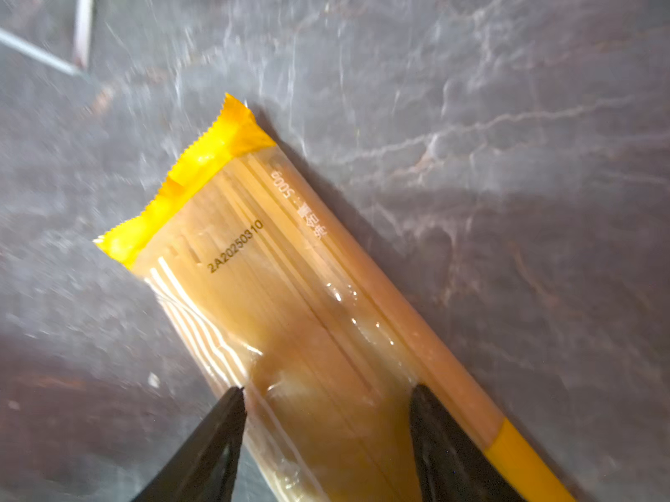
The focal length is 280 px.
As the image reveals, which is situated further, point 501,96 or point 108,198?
point 108,198

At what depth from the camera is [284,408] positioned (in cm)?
9.8

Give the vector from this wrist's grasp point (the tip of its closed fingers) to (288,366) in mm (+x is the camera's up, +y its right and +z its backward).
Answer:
(12, -13, -2)

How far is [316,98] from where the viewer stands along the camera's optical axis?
12.4 cm

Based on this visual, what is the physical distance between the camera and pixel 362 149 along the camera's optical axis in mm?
118

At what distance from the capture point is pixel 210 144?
0.375ft

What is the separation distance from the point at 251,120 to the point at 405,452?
13.1cm

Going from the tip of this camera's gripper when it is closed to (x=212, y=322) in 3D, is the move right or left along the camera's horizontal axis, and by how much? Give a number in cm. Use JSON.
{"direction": "left", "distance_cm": 4.2}

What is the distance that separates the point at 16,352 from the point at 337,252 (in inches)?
10.22

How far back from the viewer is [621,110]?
9.3cm

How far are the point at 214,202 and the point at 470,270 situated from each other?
100 millimetres

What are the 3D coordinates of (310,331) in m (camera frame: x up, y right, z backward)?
(-0.026, -0.009, -0.098)

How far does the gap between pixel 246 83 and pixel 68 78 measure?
0.145 m

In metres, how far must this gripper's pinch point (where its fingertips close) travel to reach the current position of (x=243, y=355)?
0.033

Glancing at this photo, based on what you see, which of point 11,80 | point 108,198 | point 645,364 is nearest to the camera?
point 645,364

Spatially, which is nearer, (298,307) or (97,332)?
(298,307)

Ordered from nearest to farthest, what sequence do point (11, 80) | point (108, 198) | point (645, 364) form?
point (645, 364)
point (108, 198)
point (11, 80)

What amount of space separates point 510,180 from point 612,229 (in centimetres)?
3.2

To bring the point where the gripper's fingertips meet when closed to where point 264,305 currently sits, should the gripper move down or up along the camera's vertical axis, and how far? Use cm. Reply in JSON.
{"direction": "up", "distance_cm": 3.1}

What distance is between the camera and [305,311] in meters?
0.099

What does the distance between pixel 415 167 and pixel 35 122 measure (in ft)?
0.861

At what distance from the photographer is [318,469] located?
0.095 metres

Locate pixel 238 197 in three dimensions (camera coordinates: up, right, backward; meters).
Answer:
(0.019, -0.038, -0.107)

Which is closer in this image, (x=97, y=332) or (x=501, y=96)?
(x=501, y=96)

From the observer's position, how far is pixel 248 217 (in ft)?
0.345

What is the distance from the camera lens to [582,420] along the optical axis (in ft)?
0.316

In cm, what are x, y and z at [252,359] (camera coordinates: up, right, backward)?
(-3.6, -3.0, -10.1)
